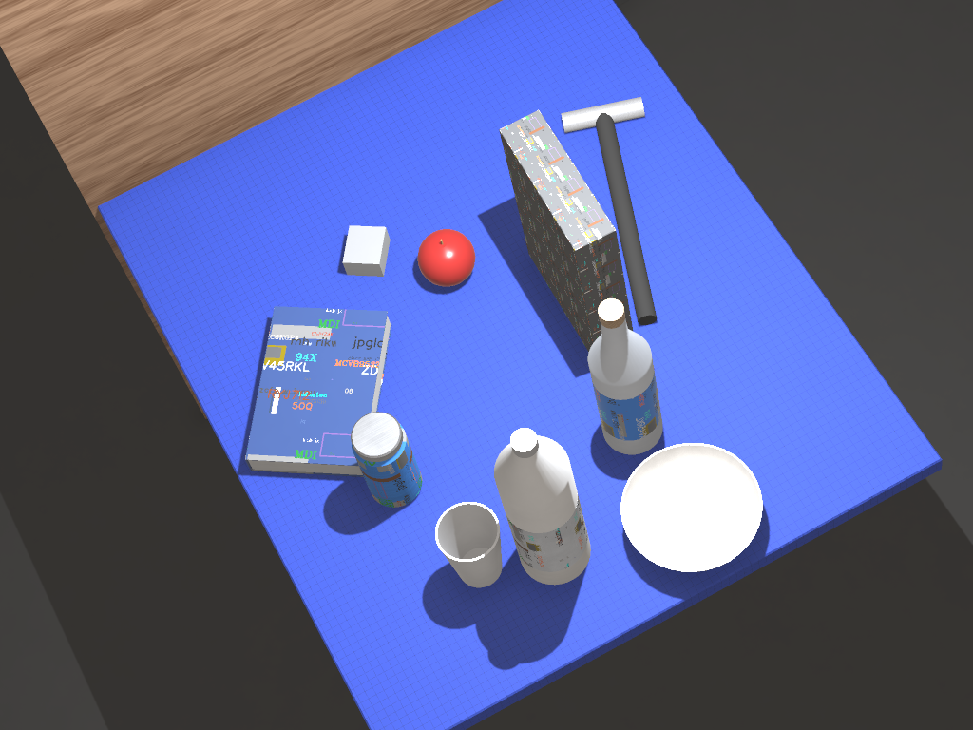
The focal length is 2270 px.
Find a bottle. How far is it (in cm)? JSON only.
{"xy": [624, 383], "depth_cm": 266.9}
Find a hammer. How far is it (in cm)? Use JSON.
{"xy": [620, 192], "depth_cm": 298.7}
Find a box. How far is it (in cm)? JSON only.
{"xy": [563, 225], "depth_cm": 265.8}
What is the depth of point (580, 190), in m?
2.677
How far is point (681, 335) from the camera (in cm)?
290.3
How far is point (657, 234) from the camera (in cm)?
297.9
